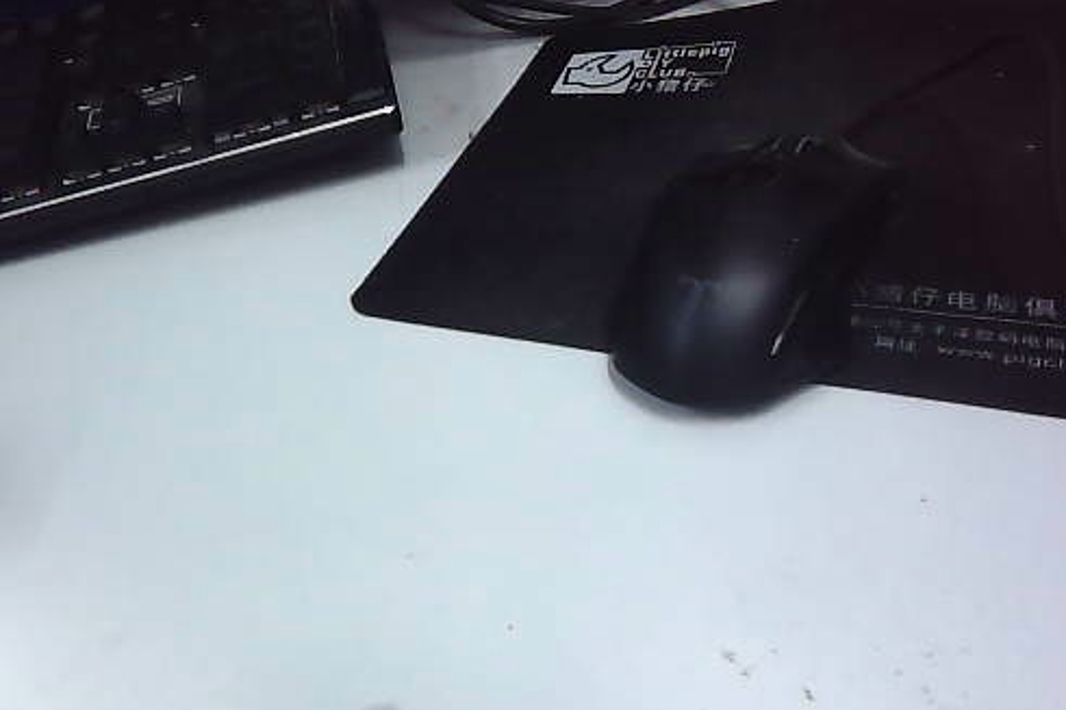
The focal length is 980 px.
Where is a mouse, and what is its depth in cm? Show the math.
Position in the image: (741, 300)
Opposite edges: (641, 236), (847, 306)
Span in pixels = sqrt((847 - 641)^2 + (306 - 236)^2) = 218 px
Physical span ≈ 6.1 cm
Distance = focal length * physical span / span in pixels = 980 * 6.1 / 218 = 27.4 cm
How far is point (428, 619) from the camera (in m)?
0.245
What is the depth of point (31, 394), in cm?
34.7
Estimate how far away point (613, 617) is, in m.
0.235
